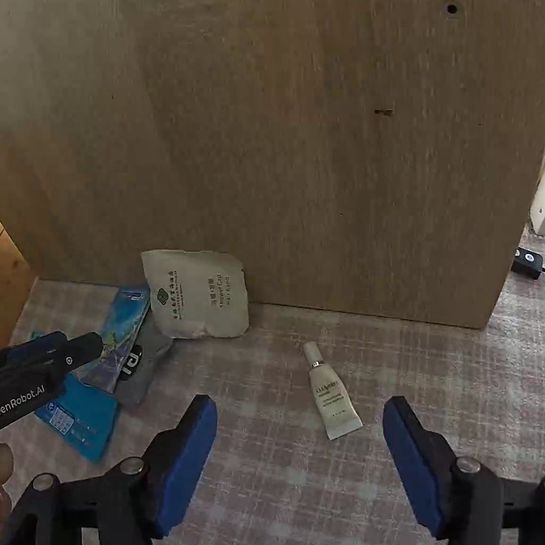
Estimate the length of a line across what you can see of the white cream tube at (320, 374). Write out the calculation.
Actual size ≈ 7.2 cm
Edges: (307, 342), (346, 433)
Size in the image = √((346 - 307)² + (433 - 342)²) = 99 px
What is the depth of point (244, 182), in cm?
18.4
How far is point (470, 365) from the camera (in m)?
0.214
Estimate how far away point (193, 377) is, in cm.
25.2
